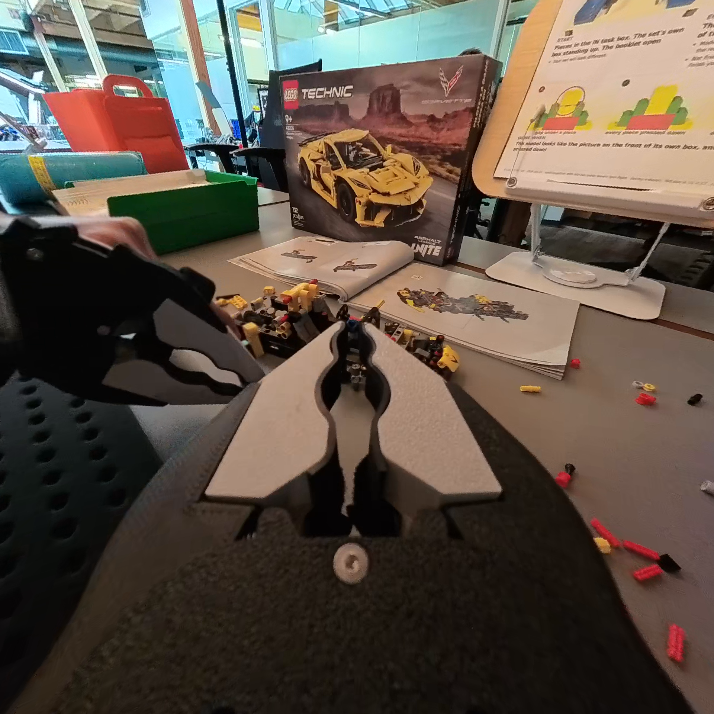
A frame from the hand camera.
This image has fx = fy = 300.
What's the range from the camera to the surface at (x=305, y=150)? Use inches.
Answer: 22.9
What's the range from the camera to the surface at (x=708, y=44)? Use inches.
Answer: 11.3
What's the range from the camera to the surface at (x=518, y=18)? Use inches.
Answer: 118.0
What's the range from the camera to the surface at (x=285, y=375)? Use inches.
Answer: 3.9
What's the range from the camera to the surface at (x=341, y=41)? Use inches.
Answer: 159.1
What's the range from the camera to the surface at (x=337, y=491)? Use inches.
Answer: 7.8
